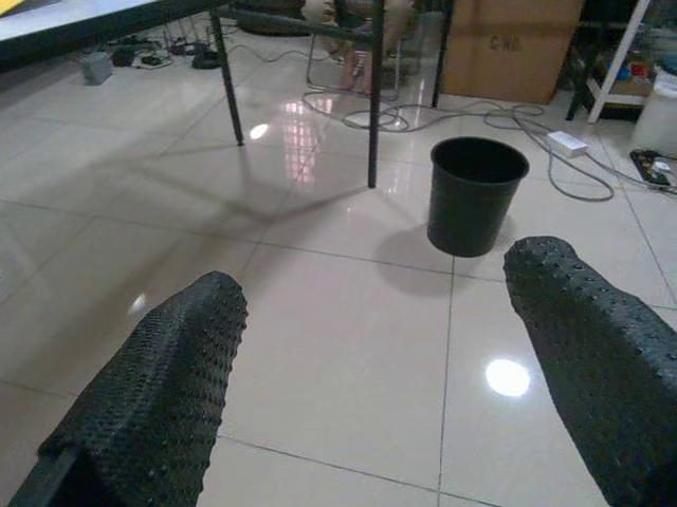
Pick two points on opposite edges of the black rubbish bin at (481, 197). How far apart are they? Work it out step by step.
Physical size ≈ 19.4 cm
Endpoints: (430, 194), (511, 199)
Size in the image = sqrt((511 - 430)^2 + (199 - 194)^2) = 81 px
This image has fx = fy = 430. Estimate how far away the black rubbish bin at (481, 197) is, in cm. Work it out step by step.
Distance from the camera = focal length * physical size / size in the image = 430 * 19.4 / 81 = 103.0 cm
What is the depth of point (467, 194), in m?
1.01
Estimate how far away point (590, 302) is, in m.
0.07
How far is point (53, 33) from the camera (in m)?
0.47
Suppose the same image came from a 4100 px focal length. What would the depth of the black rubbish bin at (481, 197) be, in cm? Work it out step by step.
Distance from the camera = focal length * physical size / size in the image = 4100 * 19.4 / 81 = 982.0 cm
